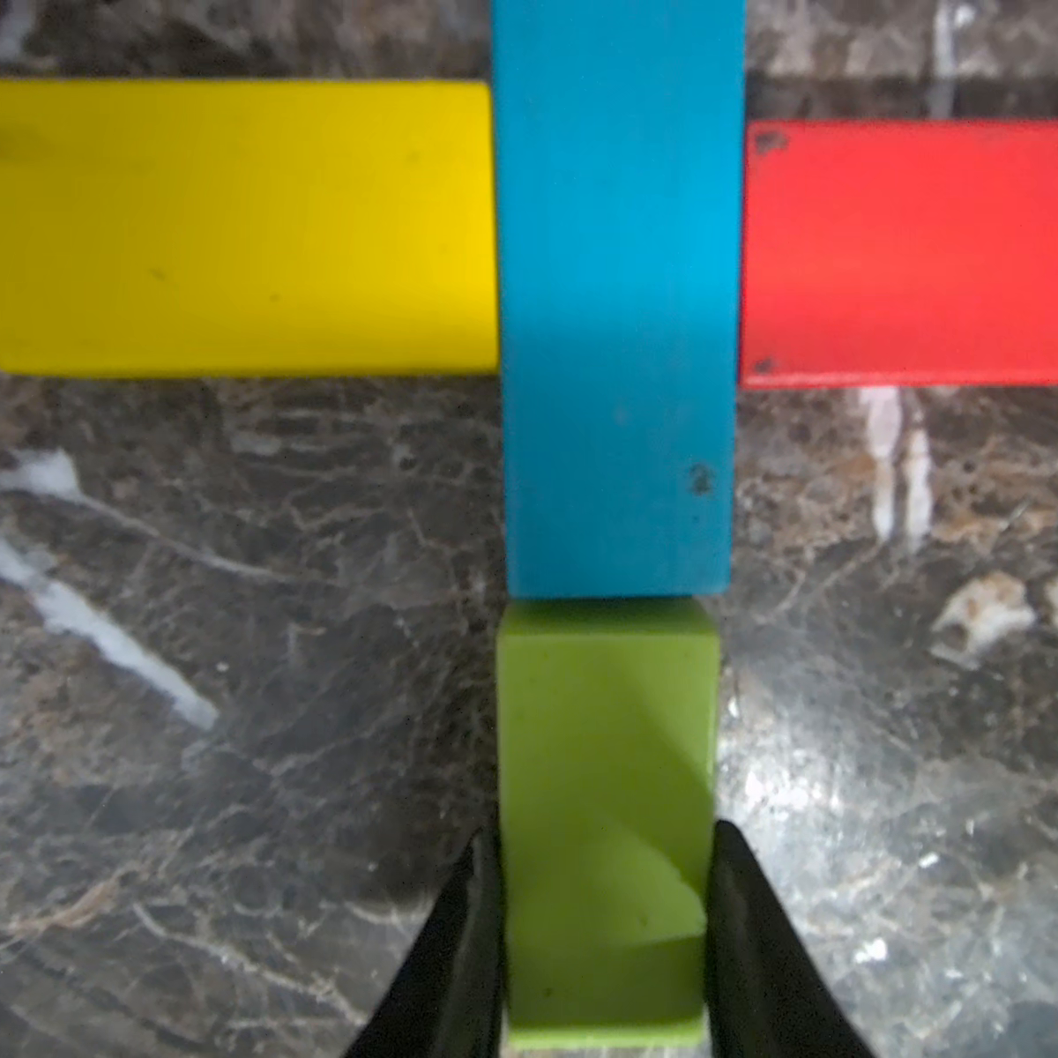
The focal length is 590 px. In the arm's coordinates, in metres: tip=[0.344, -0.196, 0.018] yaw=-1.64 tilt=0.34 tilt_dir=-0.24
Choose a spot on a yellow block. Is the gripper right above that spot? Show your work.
Yellow block: at (229, 230)
Where the gripper would land: (593, 848)
Offset right in the image ≈ -0.042 m
Offset up in the image ≈ 0.084 m
Image right, in the arm's axes = (cos(yaw), sin(yaw)) = (cos(-1.64), sin(-1.64)) = (-0.069, -0.998)
Image up, in the arm's axes = (-sin(yaw), cos(yaw)) = (0.998, -0.069)
Move = offset right × image right + offset up × image up = -0.042 × (-0.069, -0.998) + 0.084 × (0.998, -0.069) = (0.087, 0.036) m
Target = tip + move = (0.344, -0.196) + (0.087, 0.036) = (0.431, -0.160) m
Length of the move = √(0.087² + 0.036²) = 0.094 m
Lined up (within 0.02 m)? 0.094 ≥ 0.02, so no
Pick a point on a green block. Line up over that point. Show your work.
Green block: at (608, 697)
Where the gripper would land: (593, 848)
Offset right in the image ≈ 0.002 m
Offset up in the image ≈ 0.029 m
Image right, in the arm's axes = (cos(yaw), sin(yaw)) = (cos(-1.64), sin(-1.64)) = (-0.069, -0.998)
Image up, in the arm's axes = (-sin(yaw), cos(yaw)) = (0.998, -0.069)
Move = offset right × image right + offset up × image up = 0.002 × (-0.069, -0.998) + 0.029 × (0.998, -0.069) = (0.029, -0.004) m
Target = tip + move = (0.344, -0.196) + (0.029, -0.004) = (0.373, -0.200) m
Length of the move = √(0.029² + (-0.004)²) = 0.029 m
Lined up to begin with (within 0.02 m)? 0.029 ≥ 0.02, so no
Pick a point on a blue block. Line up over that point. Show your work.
Blue block: at (617, 302)
Where the gripper would land: (593, 848)
Offset right in the image ≈ 0.003 m
Offset up in the image ≈ 0.076 m
Image right, in the arm's axes = (cos(yaw), sin(yaw)) = (cos(-1.64), sin(-1.64)) = (-0.069, -0.998)
Image up, in the arm's axes = (-sin(yaw), cos(yaw)) = (0.998, -0.069)
Move = offset right × image right + offset up × image up = 0.003 × (-0.069, -0.998) + 0.076 × (0.998, -0.069) = (0.076, -0.008) m
Target = tip + move = (0.344, -0.196) + (0.076, -0.008) = (0.420, -0.204) m
Length of the move = √(0.076² + (-0.008)²) = 0.076 m
Lined up to begin with (within 0.02 m)? 0.076 ≥ 0.02, so no
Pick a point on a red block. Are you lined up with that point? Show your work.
Red block: at (979, 252)
Where the gripper would land: (593, 848)
Offset right in the image ≈ 0.047 m
Offset up in the image ≈ 0.082 m
Image right, in the arm's axes = (cos(yaw), sin(yaw)) = (cos(-1.64), sin(-1.64)) = (-0.069, -0.998)
Image up, in the arm's axes = (-sin(yaw), cos(yaw)) = (0.998, -0.069)
Move = offset right × image right + offset up × image up = 0.047 × (-0.069, -0.998) + 0.082 × (0.998, -0.069) = (0.079, -0.053) m
Target = tip + move = (0.344, -0.196) + (0.079, -0.053) = (0.423, -0.249) m
Length of the move = √(0.079² + (-0.053)²) = 0.095 m
Lined up (within 0.02 m)? 0.095 ≥ 0.02, so no
